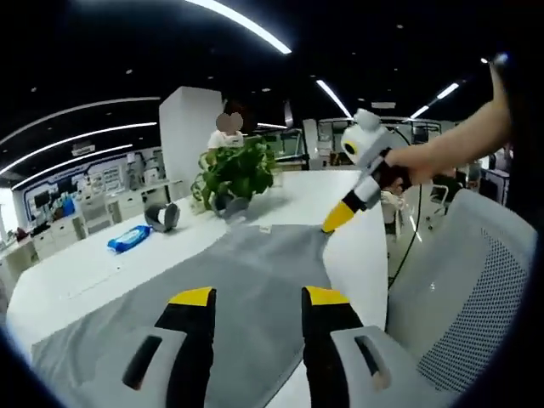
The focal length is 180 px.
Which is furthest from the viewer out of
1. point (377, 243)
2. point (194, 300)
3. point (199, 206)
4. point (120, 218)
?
point (120, 218)

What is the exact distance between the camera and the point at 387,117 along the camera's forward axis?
4.348 m

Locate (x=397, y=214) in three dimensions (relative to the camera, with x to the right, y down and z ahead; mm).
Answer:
(771, 47, 840)

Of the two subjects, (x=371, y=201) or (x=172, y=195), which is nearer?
(x=371, y=201)

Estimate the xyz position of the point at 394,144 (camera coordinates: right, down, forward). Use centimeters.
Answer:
(20.1, -9.7, 21.2)

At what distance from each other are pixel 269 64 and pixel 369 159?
3.577 meters

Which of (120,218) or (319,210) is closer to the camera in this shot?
(319,210)

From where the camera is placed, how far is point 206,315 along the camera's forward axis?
0.073 metres

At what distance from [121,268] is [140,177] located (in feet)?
10.876

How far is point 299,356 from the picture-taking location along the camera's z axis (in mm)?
155

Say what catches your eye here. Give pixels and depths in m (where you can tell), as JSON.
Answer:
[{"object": "towel", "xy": [229, 276], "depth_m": 0.333}, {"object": "mesh chair", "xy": [476, 289]}]

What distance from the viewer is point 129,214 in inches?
82.41

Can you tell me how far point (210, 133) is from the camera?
3371 mm

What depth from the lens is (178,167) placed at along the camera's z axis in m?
3.230

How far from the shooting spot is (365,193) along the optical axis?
0.208 metres

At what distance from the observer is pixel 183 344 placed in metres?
0.050

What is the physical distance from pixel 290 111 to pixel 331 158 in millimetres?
5110

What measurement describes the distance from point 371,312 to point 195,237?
1.662ft
